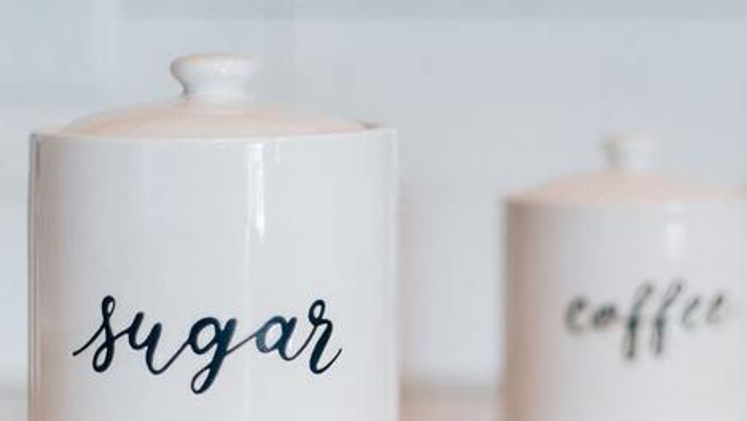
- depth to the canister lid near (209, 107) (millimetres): 915
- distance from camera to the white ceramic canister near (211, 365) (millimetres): 897
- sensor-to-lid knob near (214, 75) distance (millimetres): 921
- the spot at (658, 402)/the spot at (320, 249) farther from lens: spot at (658, 402)
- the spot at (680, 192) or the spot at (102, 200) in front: spot at (102, 200)
